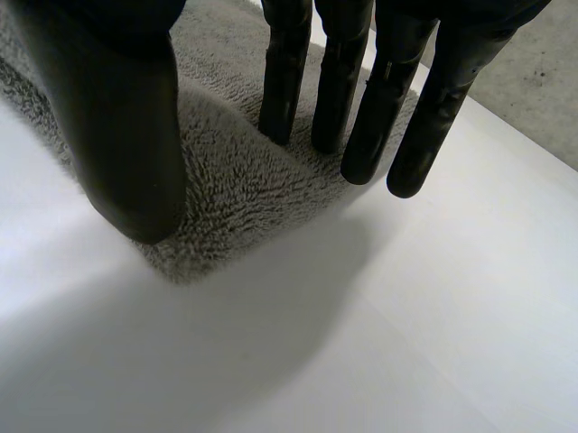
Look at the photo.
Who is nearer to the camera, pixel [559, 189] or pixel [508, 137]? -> Pixel [559, 189] is nearer the lens.
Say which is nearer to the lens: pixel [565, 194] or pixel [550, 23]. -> That would be pixel [565, 194].
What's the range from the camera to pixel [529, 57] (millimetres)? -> It's 516 millimetres away.
